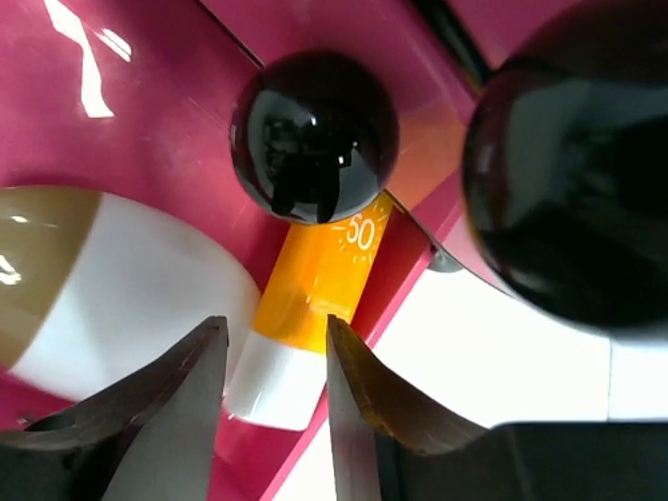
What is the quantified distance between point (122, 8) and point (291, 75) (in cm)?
7.8

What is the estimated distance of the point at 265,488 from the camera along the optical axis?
0.596 ft

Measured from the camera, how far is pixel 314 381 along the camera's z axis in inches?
6.50

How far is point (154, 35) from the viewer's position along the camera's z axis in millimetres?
151

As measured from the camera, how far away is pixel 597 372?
13.82 inches

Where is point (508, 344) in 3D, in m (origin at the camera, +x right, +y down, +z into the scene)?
(0.096, 0.052, 0.294)

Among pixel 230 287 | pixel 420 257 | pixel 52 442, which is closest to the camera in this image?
pixel 52 442

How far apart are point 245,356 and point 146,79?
9.0 cm

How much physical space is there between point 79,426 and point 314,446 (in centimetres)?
18.2

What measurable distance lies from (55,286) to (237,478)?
3.96 inches

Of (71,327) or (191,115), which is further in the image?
(191,115)

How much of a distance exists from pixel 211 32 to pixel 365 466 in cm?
13.4

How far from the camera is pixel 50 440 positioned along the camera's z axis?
0.193ft

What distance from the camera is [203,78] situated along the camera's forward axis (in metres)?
0.161

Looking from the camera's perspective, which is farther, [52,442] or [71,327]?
[71,327]

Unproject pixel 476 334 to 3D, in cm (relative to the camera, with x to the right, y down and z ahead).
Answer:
(7.4, 4.4, 27.8)

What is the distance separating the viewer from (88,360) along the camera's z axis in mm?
141

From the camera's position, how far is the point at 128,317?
143mm

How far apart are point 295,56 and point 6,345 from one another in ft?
0.354

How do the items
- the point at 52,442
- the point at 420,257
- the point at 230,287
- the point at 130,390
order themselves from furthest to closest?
1. the point at 420,257
2. the point at 230,287
3. the point at 130,390
4. the point at 52,442

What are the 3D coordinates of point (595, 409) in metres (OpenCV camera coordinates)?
(0.177, 0.108, 0.361)

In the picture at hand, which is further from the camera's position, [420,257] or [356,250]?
[420,257]

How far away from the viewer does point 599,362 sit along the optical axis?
349 mm
